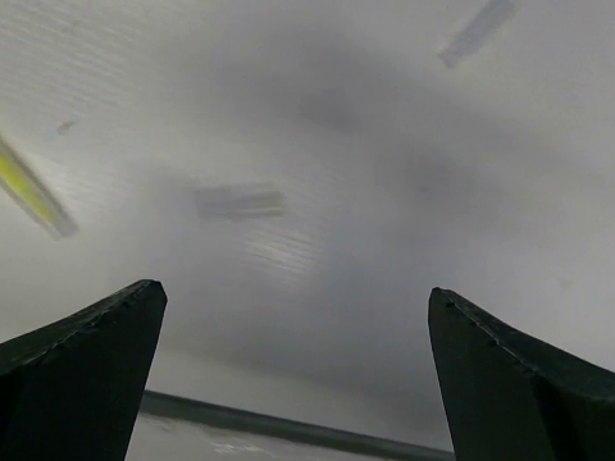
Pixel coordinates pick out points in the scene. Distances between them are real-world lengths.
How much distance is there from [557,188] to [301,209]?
0.402 ft

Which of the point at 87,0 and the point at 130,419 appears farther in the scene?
the point at 87,0

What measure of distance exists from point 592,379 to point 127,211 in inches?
6.86

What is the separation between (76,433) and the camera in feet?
0.324

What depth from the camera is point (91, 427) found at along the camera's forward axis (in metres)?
0.106

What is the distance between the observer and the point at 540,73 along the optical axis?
0.696ft

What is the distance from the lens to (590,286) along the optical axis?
261mm

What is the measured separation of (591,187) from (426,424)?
0.496 feet

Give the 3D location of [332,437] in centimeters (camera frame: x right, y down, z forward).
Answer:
(1.3, 11.0, 26.6)

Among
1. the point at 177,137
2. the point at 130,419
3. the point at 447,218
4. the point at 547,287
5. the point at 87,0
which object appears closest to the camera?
the point at 130,419

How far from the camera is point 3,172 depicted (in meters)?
0.189

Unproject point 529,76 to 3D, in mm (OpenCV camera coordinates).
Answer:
(94, -65, 212)

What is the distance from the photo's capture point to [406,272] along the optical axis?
237mm

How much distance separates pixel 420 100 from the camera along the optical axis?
0.681ft

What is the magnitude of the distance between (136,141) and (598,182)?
210mm

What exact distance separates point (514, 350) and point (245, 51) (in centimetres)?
14.5

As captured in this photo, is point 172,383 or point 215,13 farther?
point 172,383

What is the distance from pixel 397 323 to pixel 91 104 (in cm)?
16.6

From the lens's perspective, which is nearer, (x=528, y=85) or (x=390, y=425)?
(x=528, y=85)

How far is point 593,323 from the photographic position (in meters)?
0.271

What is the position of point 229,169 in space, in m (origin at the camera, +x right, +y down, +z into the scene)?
(-0.031, -0.025, 0.204)

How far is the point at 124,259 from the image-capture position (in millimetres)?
210

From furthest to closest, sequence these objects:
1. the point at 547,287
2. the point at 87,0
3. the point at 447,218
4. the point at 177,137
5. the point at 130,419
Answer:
the point at 547,287 > the point at 447,218 > the point at 177,137 > the point at 87,0 > the point at 130,419
